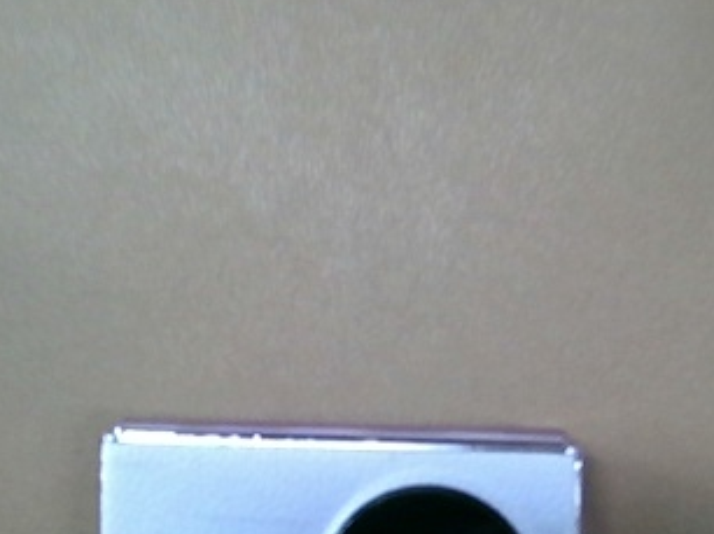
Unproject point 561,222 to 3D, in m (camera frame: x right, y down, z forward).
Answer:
(0.034, -0.007, 0.151)

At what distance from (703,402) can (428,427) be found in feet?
0.15

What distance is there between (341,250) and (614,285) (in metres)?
0.05

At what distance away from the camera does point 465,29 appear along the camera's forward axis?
15.6 centimetres

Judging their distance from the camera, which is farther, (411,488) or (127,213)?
(127,213)

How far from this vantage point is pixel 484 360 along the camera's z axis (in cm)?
15.0

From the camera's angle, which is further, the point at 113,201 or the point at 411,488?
the point at 113,201

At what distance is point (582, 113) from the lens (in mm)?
152

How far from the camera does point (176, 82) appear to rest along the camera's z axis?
163 mm

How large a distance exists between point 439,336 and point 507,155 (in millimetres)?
33

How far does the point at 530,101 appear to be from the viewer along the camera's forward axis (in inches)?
6.05

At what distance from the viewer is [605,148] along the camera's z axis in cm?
15.1

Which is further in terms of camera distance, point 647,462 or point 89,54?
point 89,54

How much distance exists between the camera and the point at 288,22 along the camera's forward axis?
0.528 ft

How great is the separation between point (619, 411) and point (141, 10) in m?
0.11

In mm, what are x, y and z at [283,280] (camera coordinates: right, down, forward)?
(-12, 3, 156)

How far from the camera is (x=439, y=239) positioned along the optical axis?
0.503 ft

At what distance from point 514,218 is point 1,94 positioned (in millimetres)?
93

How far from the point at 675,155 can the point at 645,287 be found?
2.3cm

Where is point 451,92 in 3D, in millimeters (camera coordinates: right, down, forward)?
(16, -30, 156)

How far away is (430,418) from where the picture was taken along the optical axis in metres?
0.15
